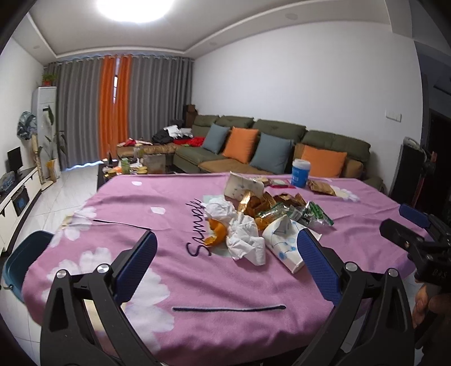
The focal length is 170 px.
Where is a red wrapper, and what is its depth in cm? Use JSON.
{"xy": [278, 183], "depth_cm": 49.6}
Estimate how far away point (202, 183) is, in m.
0.487
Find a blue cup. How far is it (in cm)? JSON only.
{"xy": [300, 173], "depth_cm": 48.1}
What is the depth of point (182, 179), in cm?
49.8
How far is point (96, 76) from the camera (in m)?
2.170
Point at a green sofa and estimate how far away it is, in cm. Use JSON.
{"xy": [253, 146], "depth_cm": 186.4}
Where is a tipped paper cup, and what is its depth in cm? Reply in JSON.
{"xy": [285, 248], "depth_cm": 21.8}
